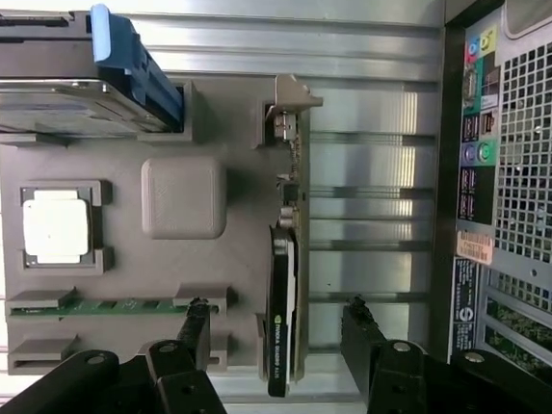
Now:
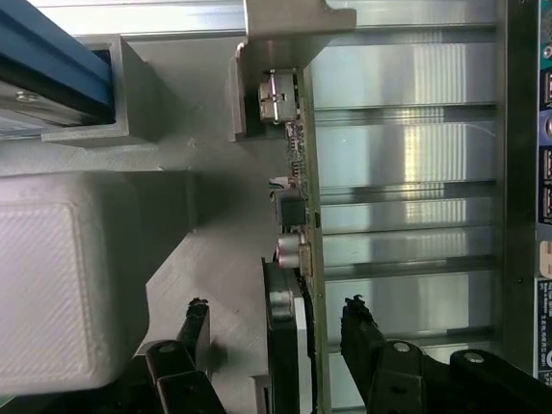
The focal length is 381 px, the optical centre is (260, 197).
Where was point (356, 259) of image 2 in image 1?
[333, 237]
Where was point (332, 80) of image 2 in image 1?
[324, 111]
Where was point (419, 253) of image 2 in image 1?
[378, 236]
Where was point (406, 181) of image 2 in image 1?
[371, 185]
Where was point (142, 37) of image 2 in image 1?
[196, 73]
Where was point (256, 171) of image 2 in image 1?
[268, 170]
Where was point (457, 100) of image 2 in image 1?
[409, 131]
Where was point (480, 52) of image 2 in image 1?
[426, 99]
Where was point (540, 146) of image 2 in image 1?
[461, 166]
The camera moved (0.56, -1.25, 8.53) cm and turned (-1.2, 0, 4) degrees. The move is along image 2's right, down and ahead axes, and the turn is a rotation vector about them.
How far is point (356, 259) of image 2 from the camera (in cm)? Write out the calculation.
Match in image 1: (333, 237)
Lens distortion: small
Without the rotation = (333, 237) rotated by (1.2, 0, -4) degrees = (335, 224)
Disparity in y = 224 − 259 = -35 px
Pixels from centre = 224 − 197 = 27 px
Depth = (focal length × move down − pixels from centre × move ahead) ÷ disparity = (381 × (-1.25) − 27 × 8.53) ÷ (-35) = (-476.25 − 230.31) ÷ (-35) = -706.56 ÷ (-35) = 20.2 cm
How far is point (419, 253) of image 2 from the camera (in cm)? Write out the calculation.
Match in image 1: (378, 236)
Lens distortion: small
Without the rotation = (378, 236) rotated by (1.2, 0, -4) degrees = (380, 220)
Disparity in x = 380 − 419 = -39 px
Pixels from centre = 380 − 260 = 120 px
Depth = (focal length × move right − pixels from centre × move ahead) ÷ disparity = (381 × 0.56 − 120 × 8.53) ÷ (-39) = (213.36 − 1023.6) ÷ (-39) = -810.24 ÷ (-39) = 20.8 cm
